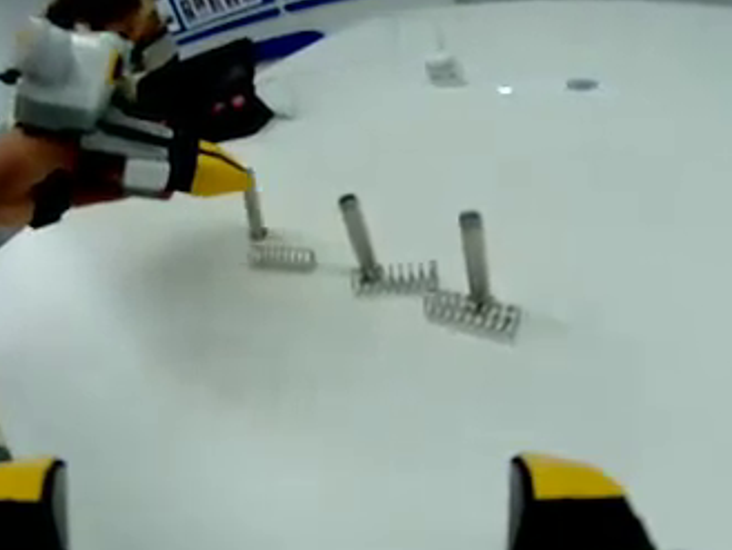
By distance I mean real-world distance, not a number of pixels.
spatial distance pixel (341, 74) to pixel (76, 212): 47.0 centimetres.
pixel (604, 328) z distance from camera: 21.7 centimetres.
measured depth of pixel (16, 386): 29.2 centimetres.
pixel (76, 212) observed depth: 57.3 centimetres.
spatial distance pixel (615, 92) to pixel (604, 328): 33.0 centimetres.
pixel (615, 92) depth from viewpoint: 42.0 centimetres.
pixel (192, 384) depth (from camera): 26.0 centimetres.
